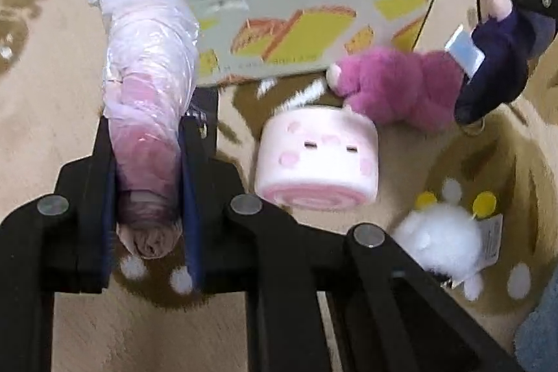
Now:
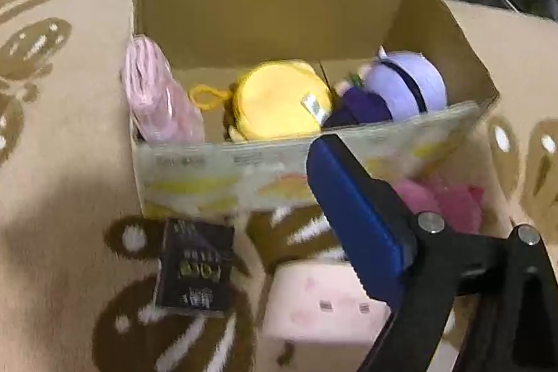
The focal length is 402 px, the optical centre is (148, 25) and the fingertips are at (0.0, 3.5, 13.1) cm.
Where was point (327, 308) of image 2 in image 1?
[312, 146]
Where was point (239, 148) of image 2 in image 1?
out of view
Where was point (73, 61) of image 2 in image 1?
out of view
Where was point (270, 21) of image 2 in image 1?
out of view
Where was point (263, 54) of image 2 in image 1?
out of view
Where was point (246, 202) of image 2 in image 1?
[225, 63]
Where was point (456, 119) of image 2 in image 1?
out of view
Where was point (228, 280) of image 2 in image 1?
[216, 144]
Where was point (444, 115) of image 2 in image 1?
out of view
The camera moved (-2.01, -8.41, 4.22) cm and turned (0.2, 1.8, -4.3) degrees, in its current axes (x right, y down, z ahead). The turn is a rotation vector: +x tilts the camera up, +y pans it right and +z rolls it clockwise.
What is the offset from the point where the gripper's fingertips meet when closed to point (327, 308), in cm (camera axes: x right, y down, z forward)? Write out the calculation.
Match in image 1: (312, 146)
Lens distortion: too large to triangulate
Estimated depth ≈ 16.9 cm
Right of the camera ≈ 10.2 cm
Down from the camera ≈ 16.1 cm
From the fingertips = (right, down, depth) − fingertips = (10.2, 16.1, 16.9) − (0.0, 3.5, 13.1) = (10.2, 12.6, 3.8) cm
If I closed now, would that point be between the fingertips? no
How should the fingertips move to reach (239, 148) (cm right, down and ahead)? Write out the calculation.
Match in image 1: out of view, so can't triangulate
Estimated depth ≈ 18.6 cm
Right of the camera ≈ 4.5 cm
Down from the camera ≈ 6.0 cm
From the fingertips = (right, down, depth) − fingertips = (4.5, 6.0, 18.6) − (0.0, 3.5, 13.1) = (4.5, 2.5, 5.5) cm
If I closed now, would that point be between the fingertips? no
